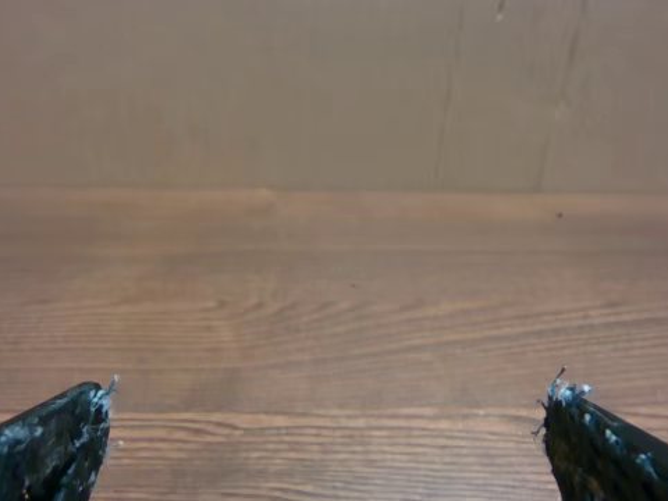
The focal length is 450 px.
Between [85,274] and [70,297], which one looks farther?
[85,274]

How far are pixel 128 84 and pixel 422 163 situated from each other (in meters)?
0.387

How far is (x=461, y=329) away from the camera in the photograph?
14.88 inches

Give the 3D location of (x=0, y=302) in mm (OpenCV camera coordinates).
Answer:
(-294, 46, 395)

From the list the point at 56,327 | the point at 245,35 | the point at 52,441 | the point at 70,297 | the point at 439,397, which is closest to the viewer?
the point at 52,441

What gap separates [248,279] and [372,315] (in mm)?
126

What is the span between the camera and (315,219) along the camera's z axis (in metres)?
0.546

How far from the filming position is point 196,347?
353 mm

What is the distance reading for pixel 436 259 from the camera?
0.472 metres

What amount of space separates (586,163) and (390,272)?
36.5 cm

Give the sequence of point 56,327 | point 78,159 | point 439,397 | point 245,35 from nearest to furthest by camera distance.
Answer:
point 439,397 < point 56,327 < point 245,35 < point 78,159

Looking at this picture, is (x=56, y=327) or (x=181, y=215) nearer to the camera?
(x=56, y=327)

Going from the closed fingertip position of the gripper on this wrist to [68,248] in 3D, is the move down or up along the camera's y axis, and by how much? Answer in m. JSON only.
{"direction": "up", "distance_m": 0.036}

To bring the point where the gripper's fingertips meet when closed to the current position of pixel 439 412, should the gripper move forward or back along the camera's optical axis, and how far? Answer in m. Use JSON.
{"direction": "forward", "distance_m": 0.209}

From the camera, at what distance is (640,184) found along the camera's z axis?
2.090ft

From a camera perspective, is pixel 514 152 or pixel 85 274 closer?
pixel 85 274

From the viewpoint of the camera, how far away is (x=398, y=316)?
39.1 cm

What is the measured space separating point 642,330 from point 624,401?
96 mm

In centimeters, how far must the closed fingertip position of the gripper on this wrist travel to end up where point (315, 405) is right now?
22.4

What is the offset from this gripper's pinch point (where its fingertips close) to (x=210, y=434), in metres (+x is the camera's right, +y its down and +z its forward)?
(-0.077, 0.083, 0.190)

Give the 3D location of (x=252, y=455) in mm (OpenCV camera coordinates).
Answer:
(-49, 125, 273)

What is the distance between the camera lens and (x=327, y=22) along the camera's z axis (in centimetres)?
52.6

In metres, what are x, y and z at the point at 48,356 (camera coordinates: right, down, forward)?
(-0.217, 0.081, 0.340)

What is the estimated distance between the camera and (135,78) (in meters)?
0.551

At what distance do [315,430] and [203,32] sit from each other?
46.3 centimetres

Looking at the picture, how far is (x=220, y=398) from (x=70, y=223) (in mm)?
342

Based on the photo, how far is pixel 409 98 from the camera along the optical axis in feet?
1.872
